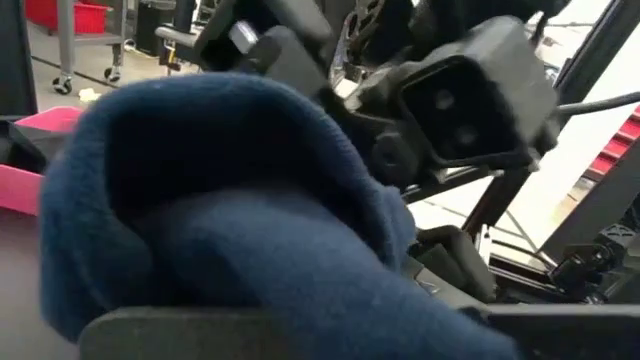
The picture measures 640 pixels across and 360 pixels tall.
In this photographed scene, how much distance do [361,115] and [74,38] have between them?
321.2 centimetres

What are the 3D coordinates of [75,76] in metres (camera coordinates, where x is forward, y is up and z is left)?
(2.665, 0.886, 2.057)

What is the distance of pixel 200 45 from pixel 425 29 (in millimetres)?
117

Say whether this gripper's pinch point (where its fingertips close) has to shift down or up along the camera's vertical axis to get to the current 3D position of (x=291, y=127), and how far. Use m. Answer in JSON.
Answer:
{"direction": "up", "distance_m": 0.031}

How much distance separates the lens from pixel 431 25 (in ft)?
0.563

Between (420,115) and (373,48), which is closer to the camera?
(420,115)

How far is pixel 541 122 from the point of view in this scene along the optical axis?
0.407 ft

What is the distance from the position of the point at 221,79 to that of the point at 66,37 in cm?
316.7

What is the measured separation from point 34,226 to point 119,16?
316.0 cm

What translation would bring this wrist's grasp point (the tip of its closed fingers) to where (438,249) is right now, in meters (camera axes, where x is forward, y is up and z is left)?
(0.040, -0.012, -0.044)

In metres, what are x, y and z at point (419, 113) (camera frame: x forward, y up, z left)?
(0.143, 0.031, -0.043)

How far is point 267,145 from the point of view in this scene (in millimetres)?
73

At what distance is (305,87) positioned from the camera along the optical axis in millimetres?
121

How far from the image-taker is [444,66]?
12.4cm

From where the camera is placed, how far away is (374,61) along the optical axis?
233 millimetres

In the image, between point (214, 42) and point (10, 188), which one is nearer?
point (214, 42)

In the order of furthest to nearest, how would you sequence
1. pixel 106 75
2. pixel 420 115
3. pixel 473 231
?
pixel 106 75 → pixel 473 231 → pixel 420 115

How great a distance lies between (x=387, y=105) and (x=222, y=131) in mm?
94

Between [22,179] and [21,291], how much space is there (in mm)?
127

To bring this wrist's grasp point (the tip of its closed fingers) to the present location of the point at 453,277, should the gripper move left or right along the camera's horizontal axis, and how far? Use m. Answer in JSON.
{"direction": "right", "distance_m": 0.051}

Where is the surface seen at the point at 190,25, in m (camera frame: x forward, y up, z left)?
(0.925, 0.453, 0.381)

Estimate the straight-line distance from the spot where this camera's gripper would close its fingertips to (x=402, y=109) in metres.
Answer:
0.068

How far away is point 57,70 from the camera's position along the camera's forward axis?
2.629 m

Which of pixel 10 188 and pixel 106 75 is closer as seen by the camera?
pixel 10 188

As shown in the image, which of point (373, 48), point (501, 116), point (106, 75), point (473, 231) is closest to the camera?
point (501, 116)

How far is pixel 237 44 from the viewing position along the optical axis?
0.137m

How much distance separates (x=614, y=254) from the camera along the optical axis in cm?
52.8
